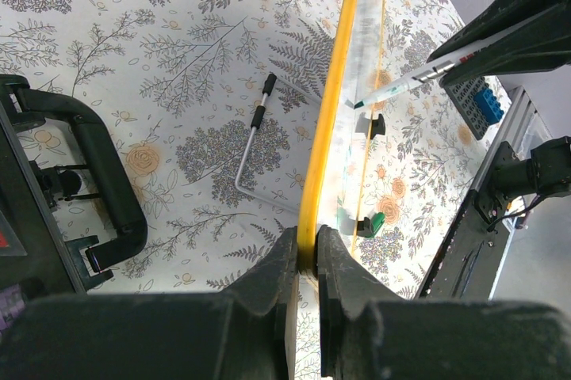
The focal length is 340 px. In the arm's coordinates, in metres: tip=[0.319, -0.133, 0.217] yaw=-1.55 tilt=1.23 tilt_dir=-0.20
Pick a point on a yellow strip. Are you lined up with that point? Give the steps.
Yellow strip: pixel (307, 225)
Going straight down, the gripper lands at: (196, 267)
Offset right in the picture ≈ -0.017 m (as if seen from straight overhead; perspective puts the point's pixel right of the landing spot)
Offset up in the picture ≈ -0.002 m
Picture right, in the arm's axes = (cos(yaw), sin(yaw)) = (cos(-1.55), sin(-1.55)) = (0.021, -1.000)
Picture up, in the arm's axes = (-sin(yaw), cos(yaw)) = (1.000, 0.021)
Move = offset right * picture right + offset up * picture up = -0.017 * (0.021, -1.000) + (-0.002) * (1.000, 0.021) = (-0.002, 0.017) m
New position = tip + move = (0.319, -0.133) + (-0.002, 0.017) = (0.317, -0.116) m
Length of the move = sqrt((-0.002)^2 + 0.017^2) = 0.017 m
Lined up (within 0.02 m)? 0.017 < 0.02, so yes
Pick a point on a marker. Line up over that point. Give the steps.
Marker: pixel (438, 66)
Going straight down, the gripper lands at: (196, 267)
Offset right in the picture ≈ 0.076 m
Offset up in the picture ≈ 0.106 m
Picture right, in the arm's axes = (cos(yaw), sin(yaw)) = (cos(-1.55), sin(-1.55)) = (0.021, -1.000)
Picture up, in the arm's axes = (-sin(yaw), cos(yaw)) = (1.000, 0.021)
Move = offset right * picture right + offset up * picture up = 0.076 * (0.021, -1.000) + 0.106 * (1.000, 0.021) = (0.108, -0.074) m
New position = tip + move = (0.319, -0.133) + (0.108, -0.074) = (0.427, -0.207) m
Length of the move = sqrt(0.108^2 + (-0.074)^2) = 0.131 m
Lined up before moving (within 0.02 m)? 0.131 >= 0.02, so no
